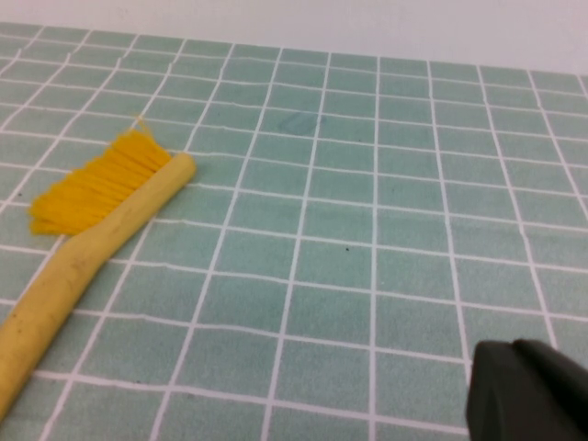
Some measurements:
Input: In the actual world, point (387, 77) is how far from point (265, 372) (inches)?
Output: 13.7 inches.
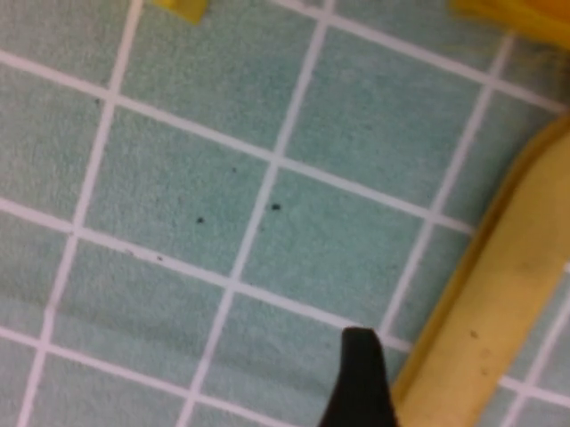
Input: In the actual world, point (469, 229) is how far from point (474, 396) (inches)?
Output: 1.8 inches.
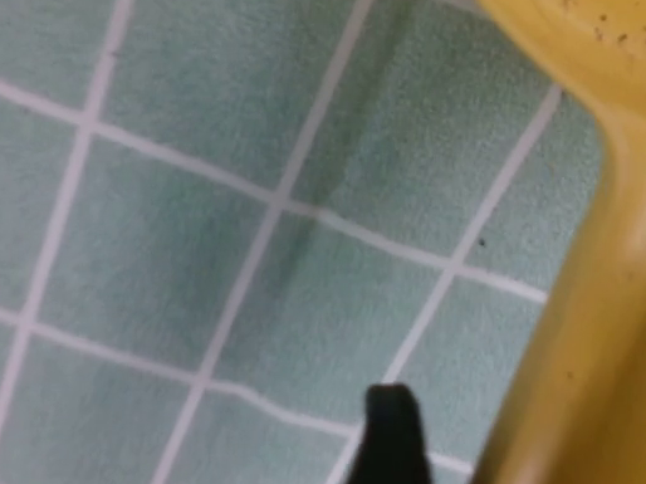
Input: In the actual world, point (324, 58) is how far from point (86, 303) (inches)?
Output: 3.5 inches.
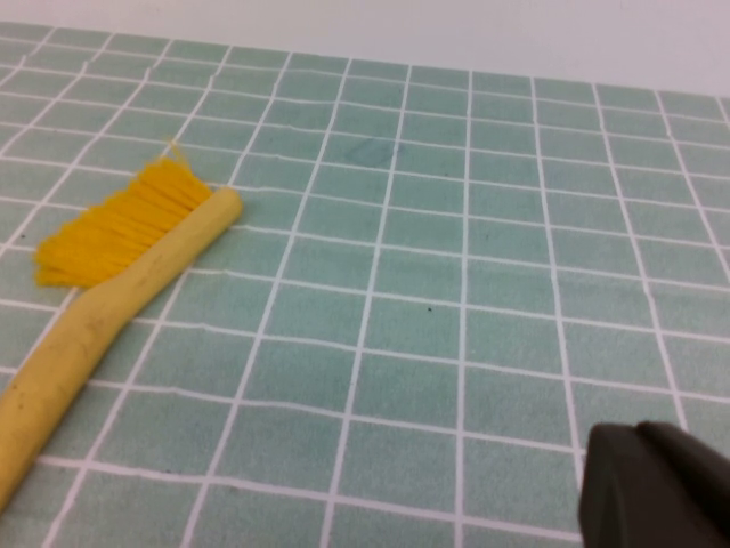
Input: In the actual world, point (583, 168) is how far from point (87, 226) (inches)?
Output: 12.2 inches.
